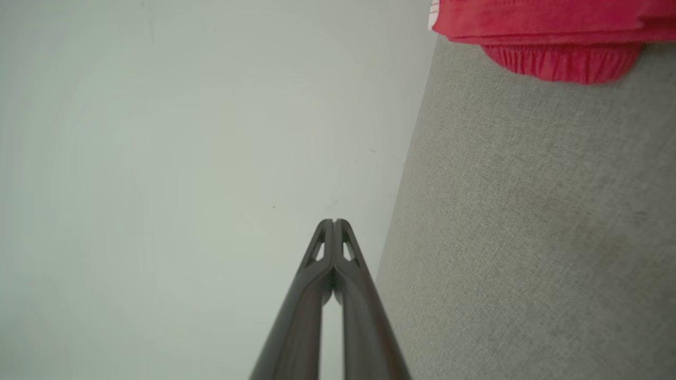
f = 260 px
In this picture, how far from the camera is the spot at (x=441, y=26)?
0.142 m or so.
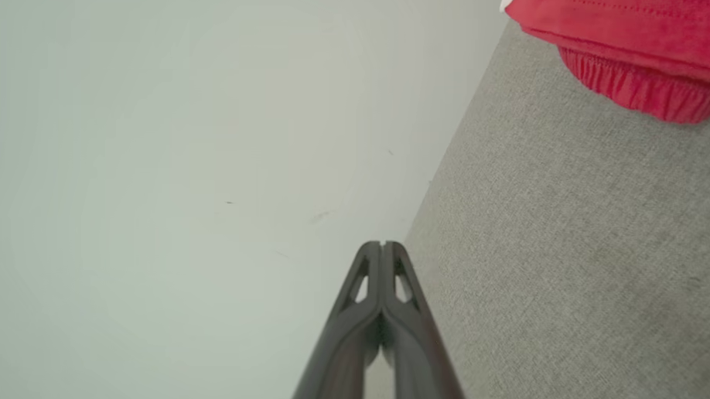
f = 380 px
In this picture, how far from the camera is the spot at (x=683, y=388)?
0.127 m or so.
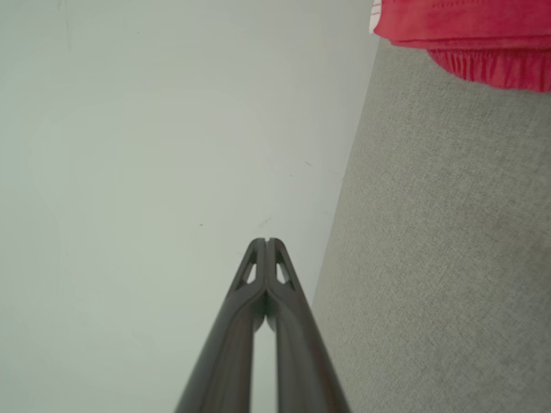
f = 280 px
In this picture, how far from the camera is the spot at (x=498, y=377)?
0.149 m or so.
